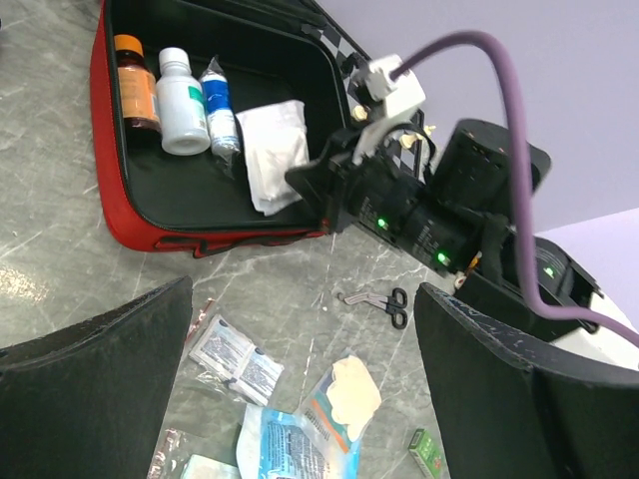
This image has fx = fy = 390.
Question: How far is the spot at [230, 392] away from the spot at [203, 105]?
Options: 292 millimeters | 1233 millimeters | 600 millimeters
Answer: 292 millimeters

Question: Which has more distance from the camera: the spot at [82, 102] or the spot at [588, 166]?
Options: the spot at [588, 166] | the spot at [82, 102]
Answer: the spot at [588, 166]

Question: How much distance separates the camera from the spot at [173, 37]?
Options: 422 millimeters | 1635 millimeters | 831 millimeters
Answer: 422 millimeters

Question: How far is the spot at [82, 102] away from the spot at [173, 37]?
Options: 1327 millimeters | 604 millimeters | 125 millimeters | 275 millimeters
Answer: 125 millimeters

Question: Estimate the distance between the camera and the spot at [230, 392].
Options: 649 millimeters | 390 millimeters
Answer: 390 millimeters

